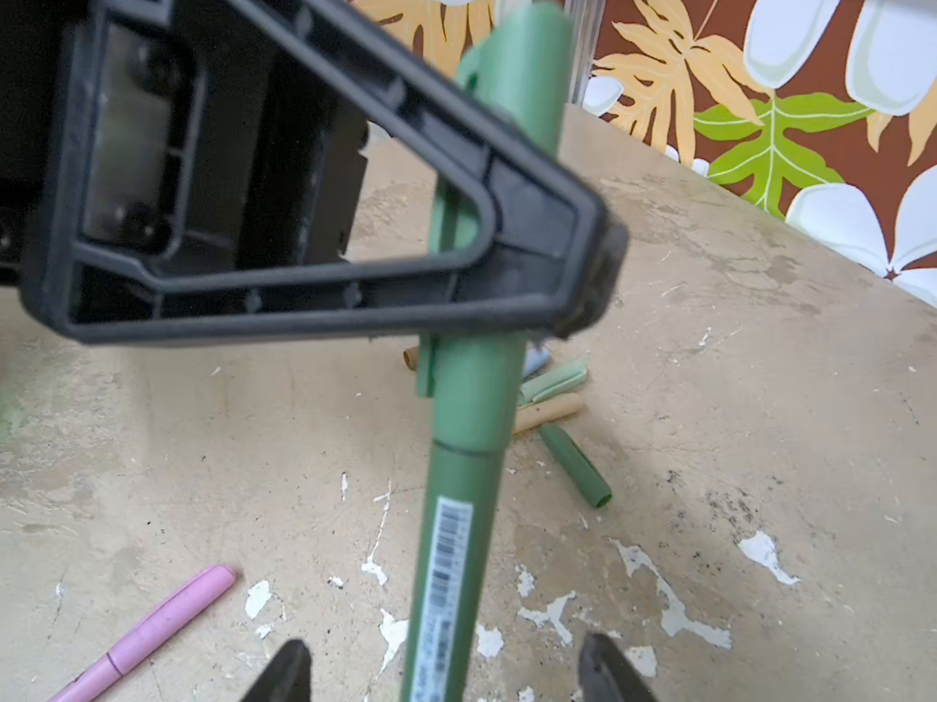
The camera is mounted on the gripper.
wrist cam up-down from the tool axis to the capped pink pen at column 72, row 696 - 133 mm down
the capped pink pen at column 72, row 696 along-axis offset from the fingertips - 83 mm
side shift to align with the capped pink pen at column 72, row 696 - 156 mm left
